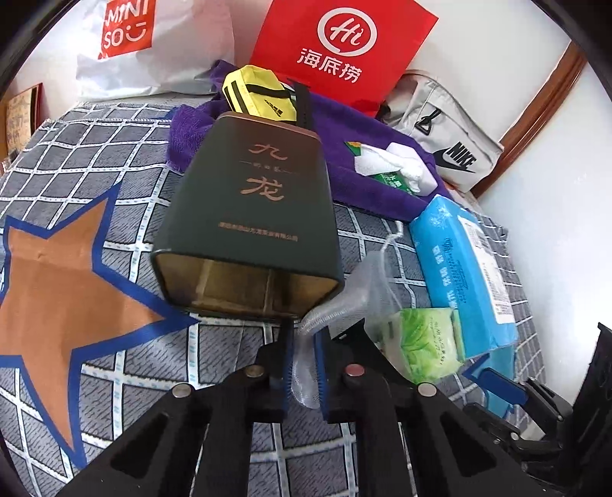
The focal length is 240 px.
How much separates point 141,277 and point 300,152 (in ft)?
0.394

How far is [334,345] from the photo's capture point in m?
0.098

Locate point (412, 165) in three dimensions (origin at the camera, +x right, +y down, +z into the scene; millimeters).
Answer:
(139, -127, 256)

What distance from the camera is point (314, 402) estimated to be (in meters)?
0.118

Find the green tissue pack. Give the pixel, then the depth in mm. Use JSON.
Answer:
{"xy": [425, 344], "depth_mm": 143}

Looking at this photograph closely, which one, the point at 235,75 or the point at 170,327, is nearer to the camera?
the point at 170,327

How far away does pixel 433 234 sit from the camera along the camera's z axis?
8.16 inches

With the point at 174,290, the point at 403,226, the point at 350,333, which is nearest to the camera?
the point at 174,290

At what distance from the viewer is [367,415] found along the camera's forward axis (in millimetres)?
55

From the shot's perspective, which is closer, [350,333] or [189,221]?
[189,221]

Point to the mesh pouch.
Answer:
(344, 302)

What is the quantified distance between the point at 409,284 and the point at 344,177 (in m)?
0.113

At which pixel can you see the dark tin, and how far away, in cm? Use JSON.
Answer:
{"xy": [249, 214], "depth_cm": 9.0}

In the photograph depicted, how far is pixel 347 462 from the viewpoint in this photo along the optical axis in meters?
0.104

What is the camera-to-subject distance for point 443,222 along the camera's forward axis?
0.639ft

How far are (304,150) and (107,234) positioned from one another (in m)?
0.140

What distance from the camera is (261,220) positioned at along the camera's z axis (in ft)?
0.299

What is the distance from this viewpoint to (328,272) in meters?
0.092

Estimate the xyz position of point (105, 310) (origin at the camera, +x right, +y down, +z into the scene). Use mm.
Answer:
(-112, 25, 97)

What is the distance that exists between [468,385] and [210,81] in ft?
1.526
